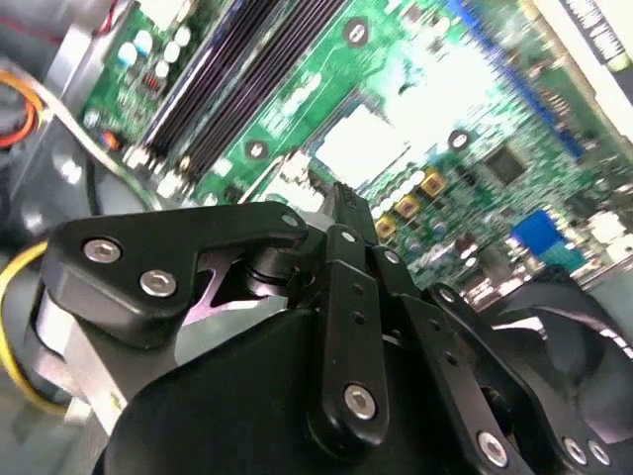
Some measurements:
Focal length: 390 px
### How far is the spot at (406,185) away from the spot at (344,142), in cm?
approximately 4.1 centimetres

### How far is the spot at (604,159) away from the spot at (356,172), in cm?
approximately 10.9 centimetres

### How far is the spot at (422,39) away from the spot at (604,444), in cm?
approximately 16.4 centimetres

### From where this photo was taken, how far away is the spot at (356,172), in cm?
approximately 21.0 centimetres

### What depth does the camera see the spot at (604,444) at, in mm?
approximately 91 millimetres

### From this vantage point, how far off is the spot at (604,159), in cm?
approximately 15.7 centimetres

